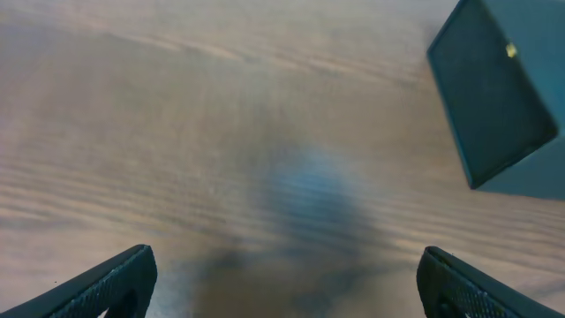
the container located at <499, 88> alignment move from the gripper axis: 6.6 in to the right, 0.9 in up.
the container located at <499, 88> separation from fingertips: 9.1 in.
